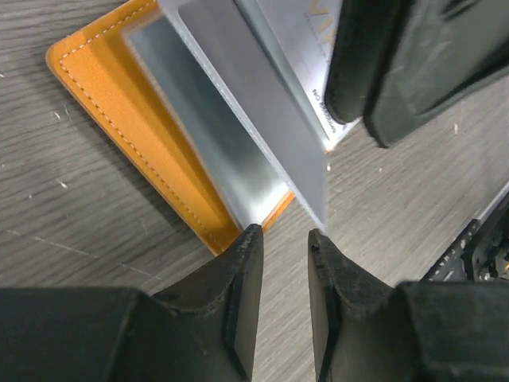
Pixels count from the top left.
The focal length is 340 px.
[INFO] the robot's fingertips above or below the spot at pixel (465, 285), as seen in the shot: above
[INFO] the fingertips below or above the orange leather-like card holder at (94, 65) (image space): below
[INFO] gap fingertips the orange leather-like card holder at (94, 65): 3.6in
